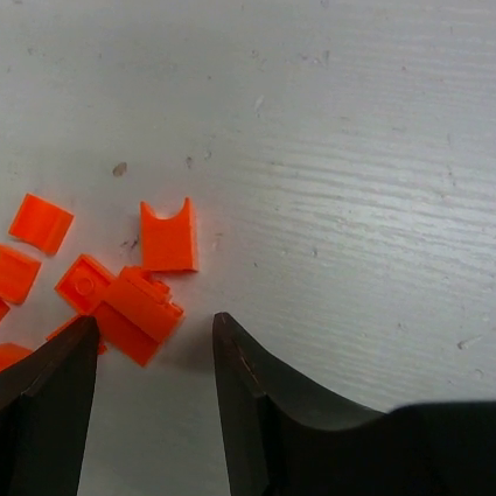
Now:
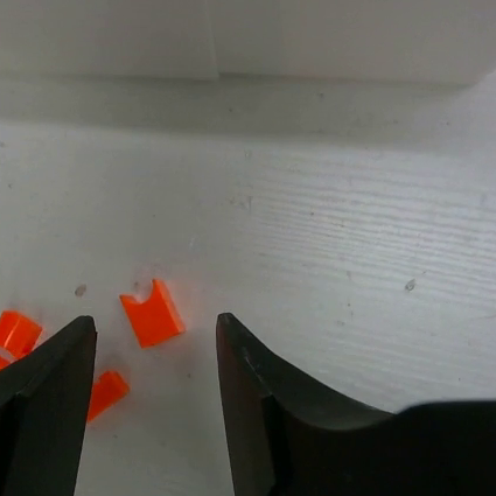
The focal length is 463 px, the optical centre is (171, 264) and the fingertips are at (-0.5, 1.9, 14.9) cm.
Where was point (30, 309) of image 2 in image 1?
[59, 194]
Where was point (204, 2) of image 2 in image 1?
out of view
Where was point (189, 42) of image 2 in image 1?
out of view
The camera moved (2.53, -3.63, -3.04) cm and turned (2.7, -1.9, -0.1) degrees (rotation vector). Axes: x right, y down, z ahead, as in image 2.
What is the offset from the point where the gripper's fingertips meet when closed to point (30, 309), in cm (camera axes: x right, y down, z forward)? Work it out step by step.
In image 1: (59, 194)
Lens distortion: small
Without the rotation = (59, 194) rotated by (-2.7, 1.9, 0.1) degrees = (76, 216)
Shift in y = 216 - 309 = -93 px
Pixels from centre = 216 - 264 = -48 px
Depth = (focal length · move down - pixels from centre · move ahead) / shift = (463 · (-3.63) - (-48) · (-3.04)) / (-93) = (-1680.69 - 145.92) / (-93) = -1826.61 / (-93) = 19.6 cm
Right of the camera = (x - centre x) · depth / focal length = (30 - 171) · 19.6 / 463 = -6.0 cm
Down from the camera = (y - centre y) · depth / focal length = (309 - 264) · 19.6 / 463 = 1.9 cm
Offset = (right, down, depth) - fingertips = (-6.0, 1.9, 19.6) - (-0.5, 1.9, 14.9) = (-5.5, 0.0, 4.7) cm
Would closing now pinch that exact spot? no
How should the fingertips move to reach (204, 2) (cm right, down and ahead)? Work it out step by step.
In image 1: out of view, so can't triangulate
Depth ≈ 13.6 cm
Right of the camera = (x - centre x) · depth / focal length = (204 - 171) · 13.6 / 463 = 1.0 cm
Down from the camera = (y - centre y) · depth / focal length = (2 - 264) · 13.6 / 463 = -7.7 cm
Offset = (right, down, depth) - fingertips = (1.0, -7.7, 13.6) - (-0.5, 1.9, 14.9) = (1.5, -9.6, -1.3) cm
Would closing now pinch that exact spot? no
